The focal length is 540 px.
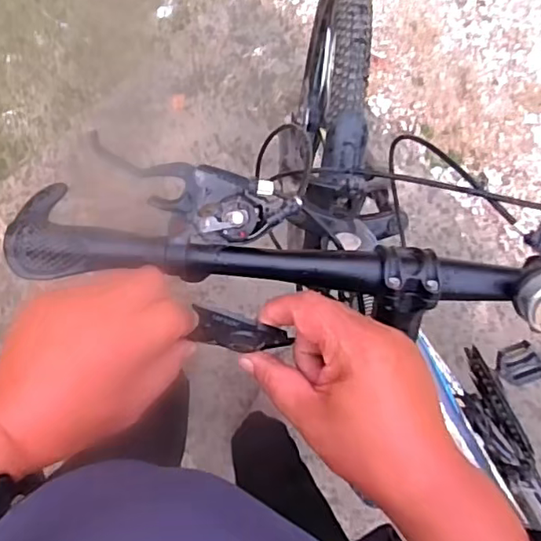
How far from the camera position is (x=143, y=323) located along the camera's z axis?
1.027ft

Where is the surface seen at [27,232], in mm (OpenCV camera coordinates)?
(-184, -30, 387)

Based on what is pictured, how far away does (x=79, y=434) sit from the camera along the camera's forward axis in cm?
30.9

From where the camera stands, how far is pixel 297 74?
46.17 inches

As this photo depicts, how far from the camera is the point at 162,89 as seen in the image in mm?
1154

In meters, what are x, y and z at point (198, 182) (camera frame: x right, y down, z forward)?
(-0.055, -0.067, 0.387)

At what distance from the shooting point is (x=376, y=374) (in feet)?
1.024

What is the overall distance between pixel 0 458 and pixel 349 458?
18.5cm

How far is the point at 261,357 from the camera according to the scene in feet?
1.178

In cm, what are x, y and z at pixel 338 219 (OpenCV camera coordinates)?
(7.0, -6.3, 62.5)

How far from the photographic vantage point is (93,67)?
1125 mm

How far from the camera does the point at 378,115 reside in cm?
120.1

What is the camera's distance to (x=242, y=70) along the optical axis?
1166 mm
